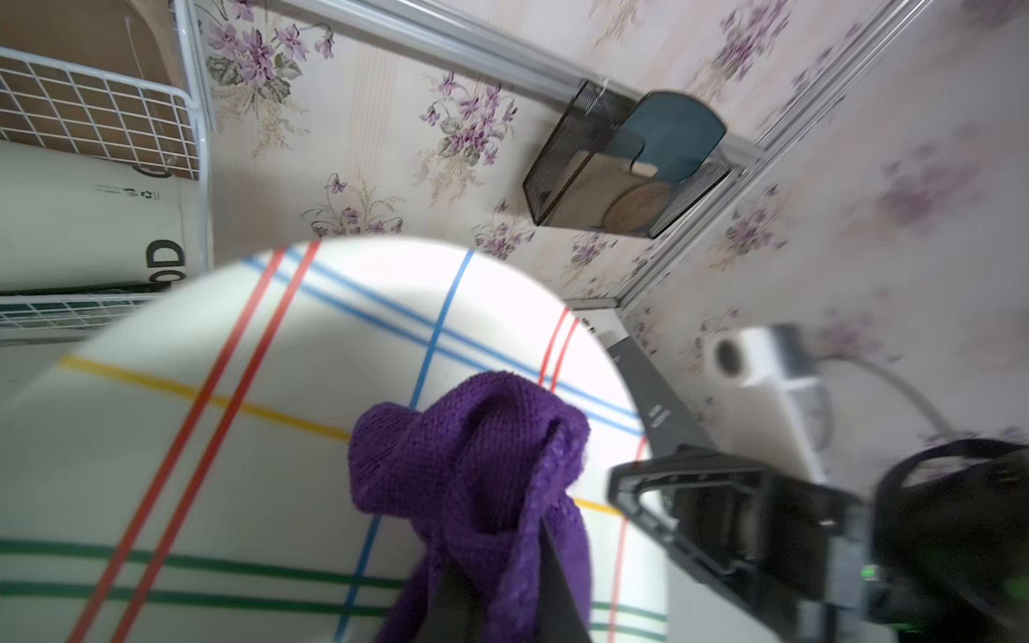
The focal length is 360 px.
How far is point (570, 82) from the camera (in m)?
0.398
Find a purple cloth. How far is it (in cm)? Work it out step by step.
Position in the image: (501, 454)
Endpoints: (359, 508), (576, 507)
Span in pixels = sqrt((576 - 359)^2 + (508 - 507)^2) = 217 px
Actual span ≈ 4.9 cm
Distance from the camera = focal length * actual span / span in pixels = 360 * 4.9 / 217 = 8.1 cm
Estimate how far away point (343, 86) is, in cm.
35.4
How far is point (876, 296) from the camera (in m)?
0.579
